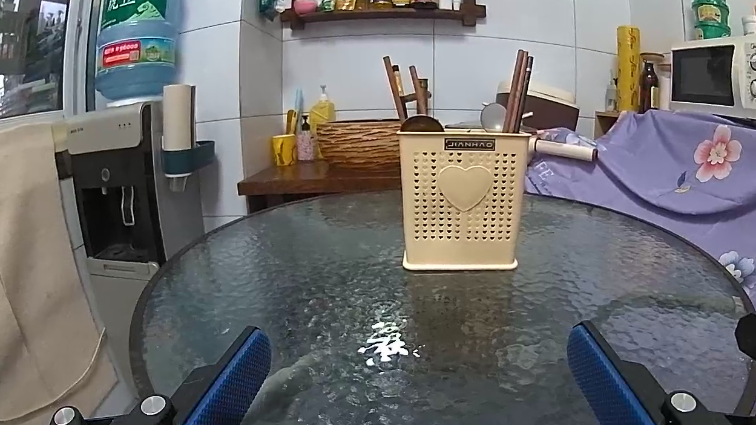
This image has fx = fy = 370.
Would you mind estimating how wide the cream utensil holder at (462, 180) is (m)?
0.131 m.
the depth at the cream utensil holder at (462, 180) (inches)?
15.4 in.
